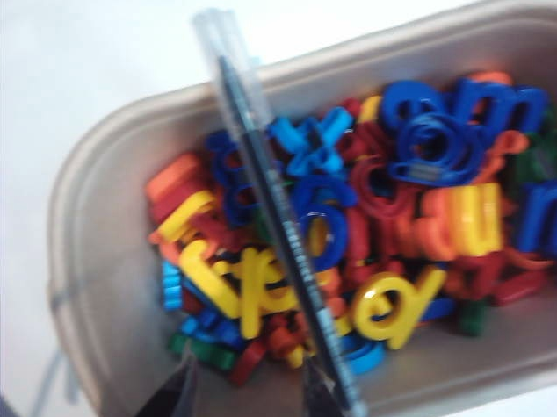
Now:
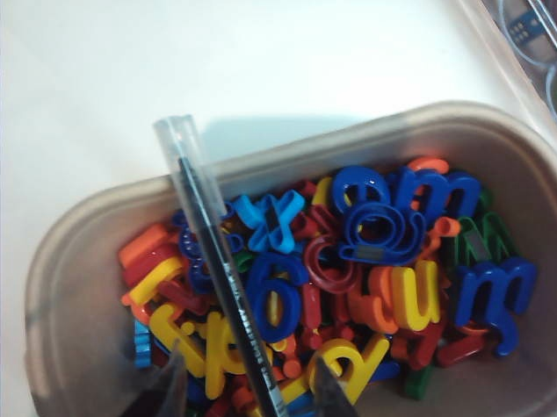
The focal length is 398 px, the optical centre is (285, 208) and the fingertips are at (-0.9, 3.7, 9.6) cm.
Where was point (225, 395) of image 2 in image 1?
[262, 336]
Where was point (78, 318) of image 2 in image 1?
[103, 259]
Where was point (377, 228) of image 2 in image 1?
[432, 148]
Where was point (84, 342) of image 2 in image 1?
[111, 286]
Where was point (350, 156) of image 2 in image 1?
[406, 63]
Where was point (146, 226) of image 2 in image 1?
[175, 154]
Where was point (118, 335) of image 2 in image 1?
[145, 278]
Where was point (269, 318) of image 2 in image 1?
[311, 248]
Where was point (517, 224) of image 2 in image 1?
out of view
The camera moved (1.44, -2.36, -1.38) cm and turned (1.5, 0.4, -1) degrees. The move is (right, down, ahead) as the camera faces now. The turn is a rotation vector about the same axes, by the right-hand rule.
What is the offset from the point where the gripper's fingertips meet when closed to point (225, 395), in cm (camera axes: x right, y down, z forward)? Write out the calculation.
Same point in image 1: (262, 336)
Lens distortion: small
Without the rotation = (262, 336) rotated by (-1.5, -0.4, 1) degrees = (257, 347)
Disparity in y = 347 - 395 = -48 px
Pixels from centre = 347 - 208 = 139 px
Depth = (focal length * move down - pixels from centre * move ahead) / disparity = (398 * (-2.36) - 139 * (-1.38)) / (-48) = (-939.28 - (-191.82)) / (-48) = -747.46 / (-48) = 15.6 cm
Right of the camera = (x - centre x) * depth / focal length = (225 - 285) * 15.6 / 398 = -2.4 cm
Down from the camera = (y - centre y) * depth / focal length = (395 - 208) * 15.6 / 398 = 7.3 cm
From the fingertips = (right, down, depth) - fingertips = (-2.4, 7.3, 15.6) - (-0.9, 3.7, 9.6) = (-1.5, 3.6, 6.0) cm
Between the fingers? no
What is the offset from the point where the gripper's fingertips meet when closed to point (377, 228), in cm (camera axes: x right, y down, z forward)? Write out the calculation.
Same point in image 1: (432, 148)
Lens distortion: small
Without the rotation = (432, 148) rotated by (-1.5, -0.4, 1) degrees = (429, 161)
Disparity in y = 161 - 228 = -67 px
Pixels from centre = 161 - 208 = -47 px
Depth = (focal length * move down - pixels from centre * move ahead) / disparity = (398 * (-2.36) - (-47) * (-1.38)) / (-67) = (-939.28 - 64.86) / (-67) = -1004.14 / (-67) = 15.0 cm
Right of the camera = (x - centre x) * depth / focal length = (377 - 285) * 15.0 / 398 = 3.5 cm
Down from the camera = (y - centre y) * depth / focal length = (228 - 208) * 15.0 / 398 = 0.8 cm
From the fingertips = (right, down, depth) - fingertips = (3.5, 0.8, 15.0) - (-0.9, 3.7, 9.6) = (4.4, -2.9, 5.4) cm
Between the fingers? no
